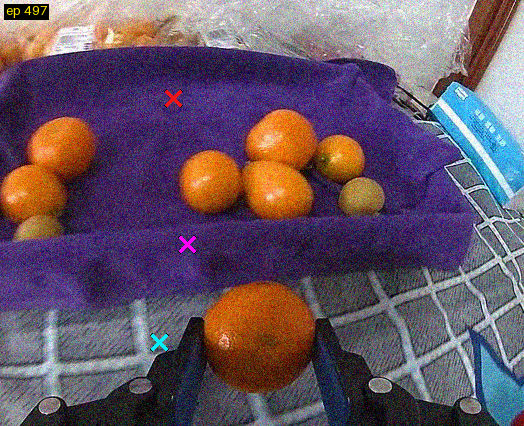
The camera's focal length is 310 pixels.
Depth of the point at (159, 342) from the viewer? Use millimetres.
120 millimetres
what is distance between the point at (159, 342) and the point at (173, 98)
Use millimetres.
192 millimetres
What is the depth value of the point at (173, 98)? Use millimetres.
238 millimetres
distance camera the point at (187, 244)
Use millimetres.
117 millimetres
